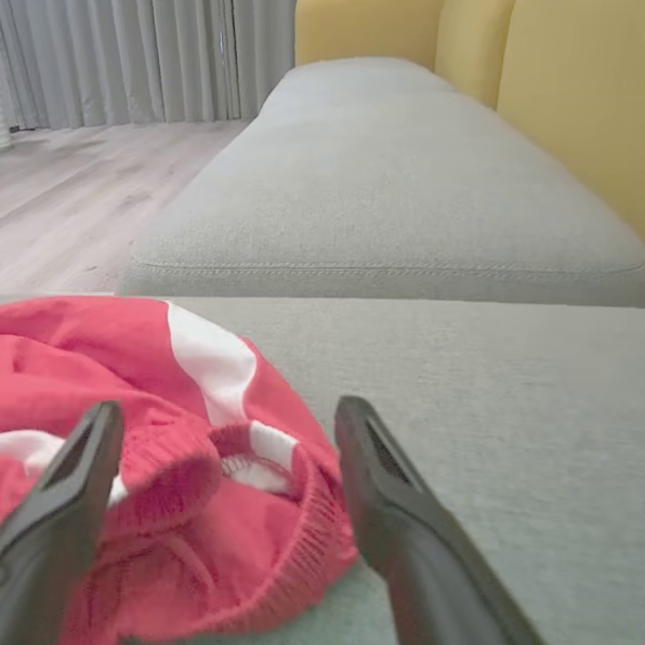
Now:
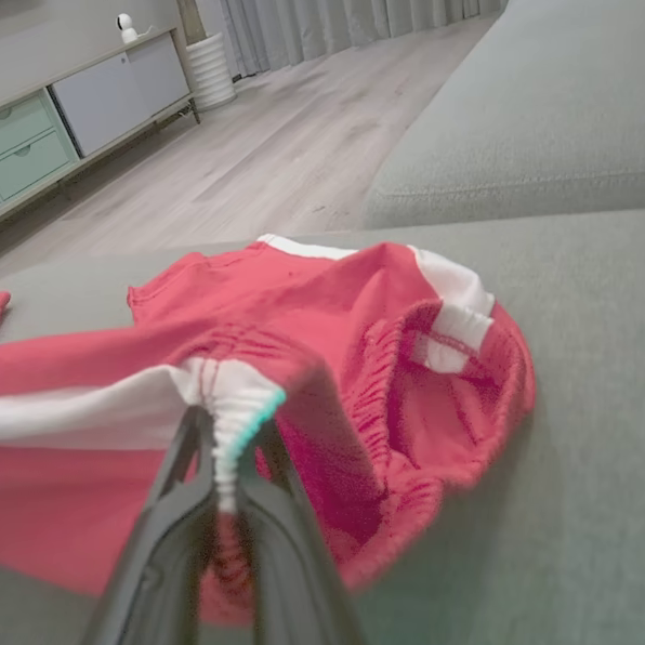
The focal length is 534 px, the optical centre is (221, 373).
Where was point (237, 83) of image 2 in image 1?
[14, 134]
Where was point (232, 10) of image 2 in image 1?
[12, 62]
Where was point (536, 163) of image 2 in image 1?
[269, 250]
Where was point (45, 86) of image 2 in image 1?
out of view
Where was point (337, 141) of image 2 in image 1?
[111, 206]
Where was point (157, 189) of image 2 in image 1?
out of view
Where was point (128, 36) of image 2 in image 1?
out of view
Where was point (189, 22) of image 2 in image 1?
out of view
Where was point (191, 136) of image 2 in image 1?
out of view
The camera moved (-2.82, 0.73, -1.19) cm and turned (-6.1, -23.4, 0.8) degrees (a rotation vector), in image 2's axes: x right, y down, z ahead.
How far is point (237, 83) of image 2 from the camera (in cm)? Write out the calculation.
In image 1: (14, 134)
Lens distortion: small
Corrected for the turn = (14, 134) rotated by (6.1, 23.4, -0.8) degrees = (234, 83)
Shift in x = 234 - 237 = -3 px, too small to triangulate
Depth ≈ 376.7 cm
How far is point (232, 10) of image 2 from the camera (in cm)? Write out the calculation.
In image 1: (12, 62)
Lens distortion: small
Corrected for the turn = (12, 62) rotated by (6.1, 23.4, -0.8) degrees = (230, 9)
Shift in x = 230 - 232 = -2 px, too small to triangulate
Depth ≈ 359.1 cm
